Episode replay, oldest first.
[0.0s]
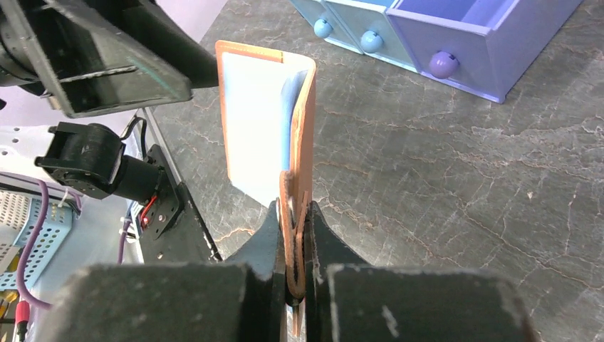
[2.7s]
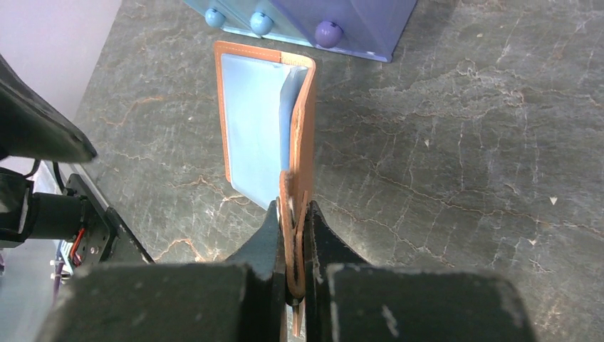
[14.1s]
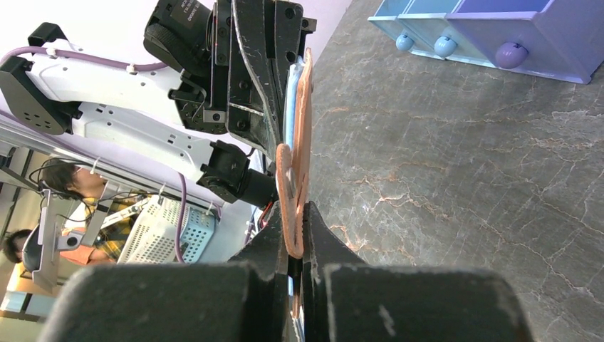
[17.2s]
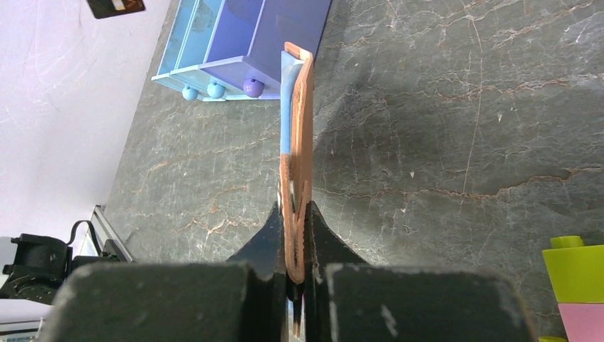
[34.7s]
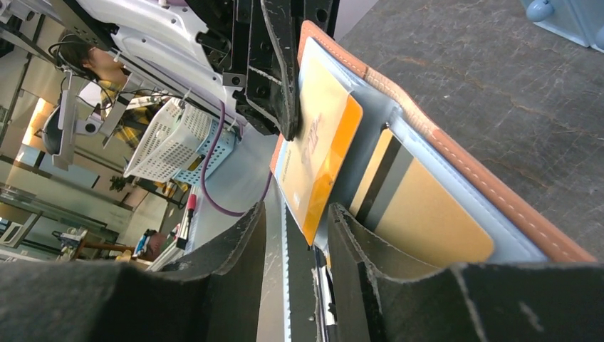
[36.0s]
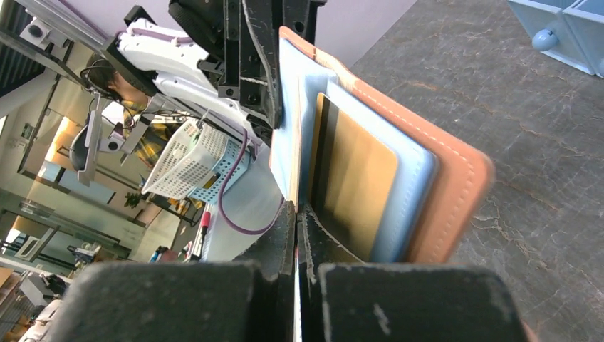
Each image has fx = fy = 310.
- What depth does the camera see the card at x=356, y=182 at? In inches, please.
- 5 inches
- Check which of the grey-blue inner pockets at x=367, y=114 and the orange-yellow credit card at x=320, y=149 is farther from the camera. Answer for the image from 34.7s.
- The orange-yellow credit card
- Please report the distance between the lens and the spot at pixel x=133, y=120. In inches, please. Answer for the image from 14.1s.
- 18 inches
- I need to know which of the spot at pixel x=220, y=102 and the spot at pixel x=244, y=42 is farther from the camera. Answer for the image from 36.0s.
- The spot at pixel x=220, y=102
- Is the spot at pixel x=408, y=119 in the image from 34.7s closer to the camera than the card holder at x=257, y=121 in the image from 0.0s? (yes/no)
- Yes
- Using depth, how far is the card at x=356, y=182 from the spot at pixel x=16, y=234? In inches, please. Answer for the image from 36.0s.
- 230 inches
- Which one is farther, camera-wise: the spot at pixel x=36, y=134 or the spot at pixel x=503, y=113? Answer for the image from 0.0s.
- The spot at pixel x=36, y=134
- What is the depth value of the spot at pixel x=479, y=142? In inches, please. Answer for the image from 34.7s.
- 11 inches
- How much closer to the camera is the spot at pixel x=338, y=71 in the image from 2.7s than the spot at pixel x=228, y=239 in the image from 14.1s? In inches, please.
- 19 inches
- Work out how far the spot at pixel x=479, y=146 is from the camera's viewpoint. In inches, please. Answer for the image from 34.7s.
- 11 inches
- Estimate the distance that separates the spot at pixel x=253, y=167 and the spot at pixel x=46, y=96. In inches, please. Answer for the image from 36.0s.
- 204 inches
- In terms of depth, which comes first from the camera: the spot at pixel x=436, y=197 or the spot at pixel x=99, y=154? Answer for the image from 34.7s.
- The spot at pixel x=436, y=197
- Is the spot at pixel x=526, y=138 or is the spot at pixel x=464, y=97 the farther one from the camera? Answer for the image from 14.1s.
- The spot at pixel x=464, y=97
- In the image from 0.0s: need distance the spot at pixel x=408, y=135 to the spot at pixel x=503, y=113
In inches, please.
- 3 inches
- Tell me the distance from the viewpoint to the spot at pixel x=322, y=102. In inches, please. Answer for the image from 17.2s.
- 11 inches
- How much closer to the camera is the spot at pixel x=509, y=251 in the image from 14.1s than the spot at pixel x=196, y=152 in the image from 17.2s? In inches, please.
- 9 inches
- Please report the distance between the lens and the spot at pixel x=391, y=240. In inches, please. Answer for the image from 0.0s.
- 9 inches
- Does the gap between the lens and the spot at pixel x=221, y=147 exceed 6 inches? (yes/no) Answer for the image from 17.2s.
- Yes
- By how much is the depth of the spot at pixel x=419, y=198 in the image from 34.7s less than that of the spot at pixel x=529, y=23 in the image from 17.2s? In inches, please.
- 3 inches
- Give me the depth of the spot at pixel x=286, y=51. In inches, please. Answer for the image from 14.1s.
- 9 inches
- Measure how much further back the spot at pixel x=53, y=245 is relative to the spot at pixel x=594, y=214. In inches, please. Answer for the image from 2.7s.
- 14 inches
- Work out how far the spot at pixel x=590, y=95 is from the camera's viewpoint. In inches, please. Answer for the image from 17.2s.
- 6 inches
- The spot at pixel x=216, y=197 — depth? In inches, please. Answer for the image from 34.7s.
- 31 inches
